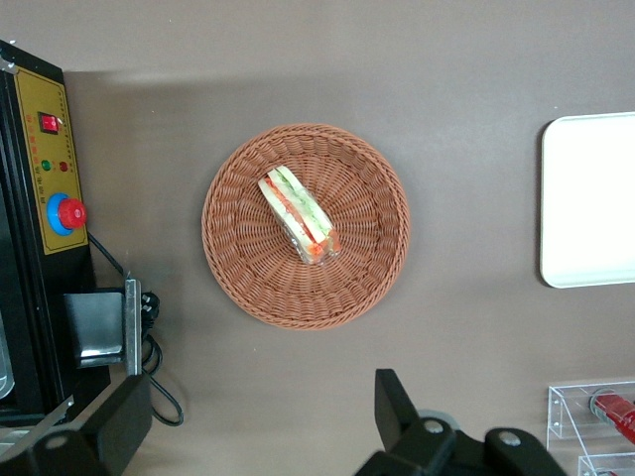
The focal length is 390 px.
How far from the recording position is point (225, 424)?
64.0 cm

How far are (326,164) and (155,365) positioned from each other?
421mm

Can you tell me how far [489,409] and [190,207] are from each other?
0.590 meters

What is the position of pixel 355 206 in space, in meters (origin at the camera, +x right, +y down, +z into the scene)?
(0.053, -0.055, 0.579)

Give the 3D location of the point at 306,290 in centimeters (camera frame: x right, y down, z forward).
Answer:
(-2.2, 7.3, 59.8)

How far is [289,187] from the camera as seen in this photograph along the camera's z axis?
20.53 inches

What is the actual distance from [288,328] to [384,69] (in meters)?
0.407

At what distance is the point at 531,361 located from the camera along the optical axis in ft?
2.083

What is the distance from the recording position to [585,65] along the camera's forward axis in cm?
57.1

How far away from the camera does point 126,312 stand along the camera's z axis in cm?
53.8

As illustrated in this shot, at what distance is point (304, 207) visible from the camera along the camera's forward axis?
0.494m

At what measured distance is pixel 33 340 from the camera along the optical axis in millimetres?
464

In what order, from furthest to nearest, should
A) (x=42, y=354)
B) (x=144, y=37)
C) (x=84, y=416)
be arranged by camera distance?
(x=84, y=416)
(x=144, y=37)
(x=42, y=354)

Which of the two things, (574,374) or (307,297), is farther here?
(574,374)

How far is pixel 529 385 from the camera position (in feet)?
2.102

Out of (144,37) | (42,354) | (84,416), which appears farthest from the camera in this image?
(84,416)

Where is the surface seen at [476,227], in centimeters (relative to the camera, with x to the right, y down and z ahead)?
(24.6, -2.4, 60.3)

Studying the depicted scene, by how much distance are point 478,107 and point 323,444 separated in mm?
597

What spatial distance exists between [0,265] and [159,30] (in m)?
0.376

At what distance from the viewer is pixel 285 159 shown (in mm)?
569

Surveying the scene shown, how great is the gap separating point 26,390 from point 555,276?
760mm

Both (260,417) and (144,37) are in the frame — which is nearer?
(144,37)

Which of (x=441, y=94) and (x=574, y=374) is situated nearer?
(x=441, y=94)
